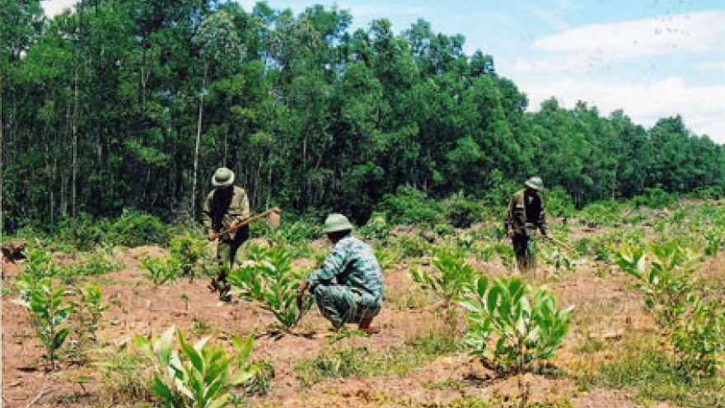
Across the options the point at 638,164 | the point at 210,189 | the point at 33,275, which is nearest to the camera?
the point at 33,275

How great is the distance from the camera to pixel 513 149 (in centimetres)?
4838

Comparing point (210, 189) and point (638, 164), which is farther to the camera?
point (638, 164)

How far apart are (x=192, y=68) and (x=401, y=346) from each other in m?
29.4

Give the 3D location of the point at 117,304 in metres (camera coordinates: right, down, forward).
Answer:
(-2.92, 1.20, 8.52)

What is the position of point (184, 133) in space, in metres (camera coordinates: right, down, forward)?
(-8.72, -3.47, 34.94)

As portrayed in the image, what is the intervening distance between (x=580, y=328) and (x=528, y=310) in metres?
1.62

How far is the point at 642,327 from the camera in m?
6.07

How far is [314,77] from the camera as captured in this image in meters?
36.9

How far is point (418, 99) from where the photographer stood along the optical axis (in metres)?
42.8

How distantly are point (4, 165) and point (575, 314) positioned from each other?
101 ft

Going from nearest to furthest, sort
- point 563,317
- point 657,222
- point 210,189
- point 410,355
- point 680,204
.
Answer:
point 563,317, point 410,355, point 657,222, point 210,189, point 680,204

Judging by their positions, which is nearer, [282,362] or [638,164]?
[282,362]

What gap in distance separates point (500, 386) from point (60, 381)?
126 inches

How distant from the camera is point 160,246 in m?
22.8

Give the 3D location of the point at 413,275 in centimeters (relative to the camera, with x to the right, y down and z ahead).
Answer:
(56, 78, 773)

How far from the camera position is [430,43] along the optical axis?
50.1 meters

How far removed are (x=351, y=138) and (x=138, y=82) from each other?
1201 centimetres

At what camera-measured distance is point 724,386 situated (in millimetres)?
4625

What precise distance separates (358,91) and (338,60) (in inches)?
314

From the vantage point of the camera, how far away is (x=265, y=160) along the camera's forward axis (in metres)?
41.2

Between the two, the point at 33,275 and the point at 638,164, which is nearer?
the point at 33,275

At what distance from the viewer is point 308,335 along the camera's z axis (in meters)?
6.40
